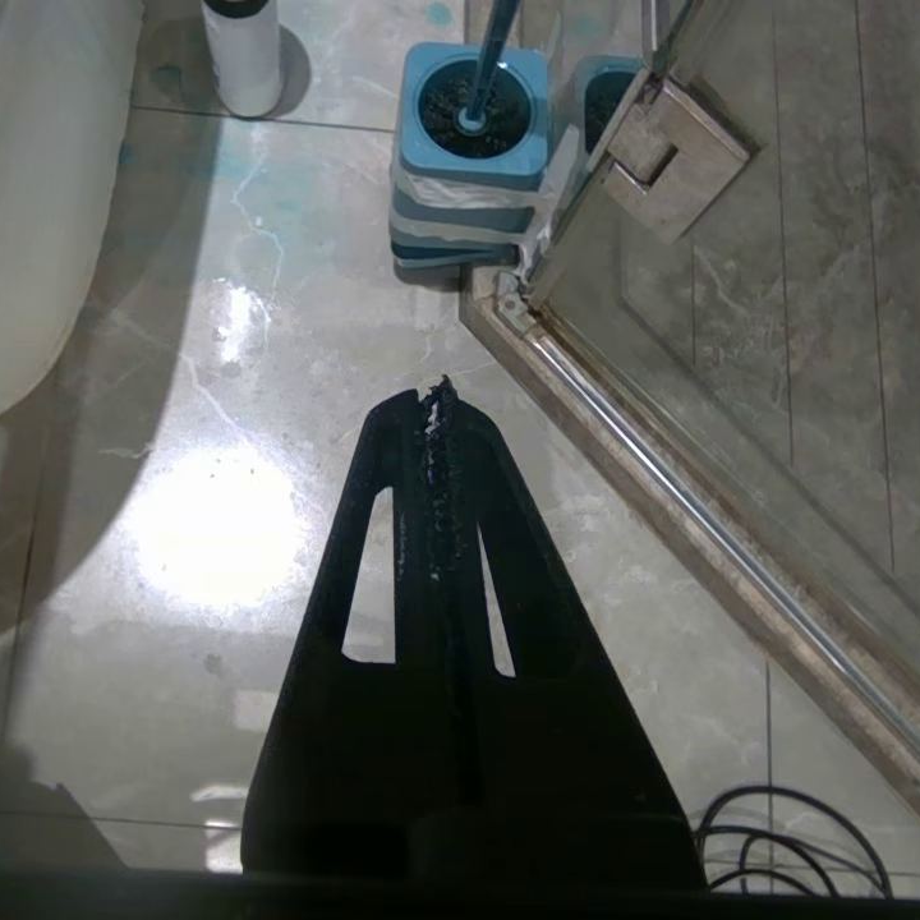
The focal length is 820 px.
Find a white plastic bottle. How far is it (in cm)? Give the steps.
Position in the image: (243, 53)
Opposite edges: (212, 59), (280, 56)
Size in pixels = sqrt((280 - 212)^2 + (59 - 56)^2) = 68 px
Actual size: about 5.5 cm
Distance = focal length * actual size / size in pixels = 820 * 5.5 / 68 = 66.3 cm
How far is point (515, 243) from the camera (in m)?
0.608
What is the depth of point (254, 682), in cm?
60.8
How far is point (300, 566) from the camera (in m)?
0.624
